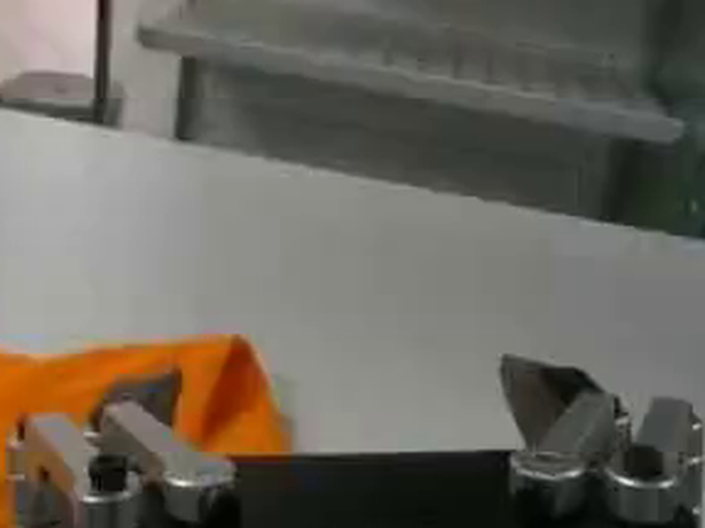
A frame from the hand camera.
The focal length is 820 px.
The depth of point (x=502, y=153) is 167 centimeters.
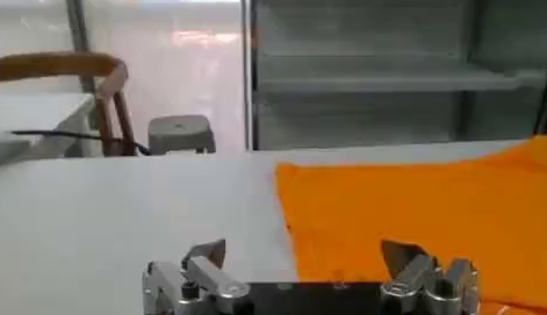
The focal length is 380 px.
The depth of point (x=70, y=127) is 68 centimeters.
